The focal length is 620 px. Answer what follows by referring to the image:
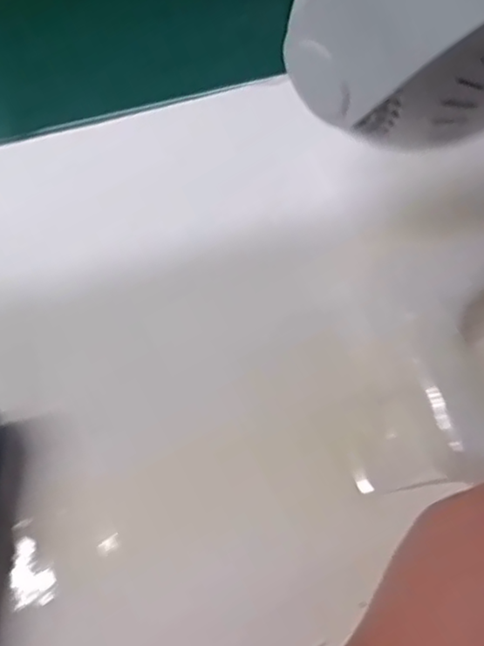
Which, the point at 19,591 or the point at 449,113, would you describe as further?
the point at 19,591

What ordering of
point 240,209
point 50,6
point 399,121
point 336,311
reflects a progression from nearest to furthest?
point 399,121 → point 336,311 → point 240,209 → point 50,6

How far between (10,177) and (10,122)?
520mm

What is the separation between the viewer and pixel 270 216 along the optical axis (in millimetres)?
371

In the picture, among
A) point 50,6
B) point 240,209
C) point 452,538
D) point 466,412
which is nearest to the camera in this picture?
point 452,538

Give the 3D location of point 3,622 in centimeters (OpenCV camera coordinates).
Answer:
(-10.0, 12.4, 25.8)

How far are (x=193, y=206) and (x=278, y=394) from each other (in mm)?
126

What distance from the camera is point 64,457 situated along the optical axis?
303 millimetres

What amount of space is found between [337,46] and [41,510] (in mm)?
235

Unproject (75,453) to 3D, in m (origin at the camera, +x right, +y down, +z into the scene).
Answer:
(-0.083, 0.064, 0.306)

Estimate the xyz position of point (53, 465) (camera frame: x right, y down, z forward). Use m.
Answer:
(-0.092, 0.069, 0.299)

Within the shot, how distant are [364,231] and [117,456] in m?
0.186

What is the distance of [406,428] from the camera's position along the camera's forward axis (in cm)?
29.5

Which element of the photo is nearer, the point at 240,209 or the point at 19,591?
the point at 19,591

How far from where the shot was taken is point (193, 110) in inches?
15.20

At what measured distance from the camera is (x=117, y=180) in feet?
1.217

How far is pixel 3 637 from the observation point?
0.839ft

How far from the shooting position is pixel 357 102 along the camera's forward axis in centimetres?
24.5

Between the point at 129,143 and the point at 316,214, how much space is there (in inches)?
4.87

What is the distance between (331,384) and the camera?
0.318 m

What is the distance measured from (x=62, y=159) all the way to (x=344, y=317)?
0.195m

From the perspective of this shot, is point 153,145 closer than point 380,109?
No

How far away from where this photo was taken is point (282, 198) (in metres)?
0.375
